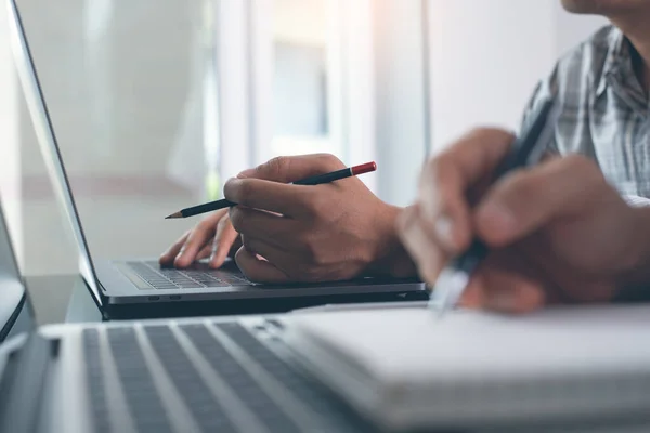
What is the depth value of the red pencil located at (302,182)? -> Estimated at 820 millimetres.
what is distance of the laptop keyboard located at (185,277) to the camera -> Its depth is about 849 millimetres.
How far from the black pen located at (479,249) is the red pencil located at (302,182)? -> It comes to 317 millimetres.
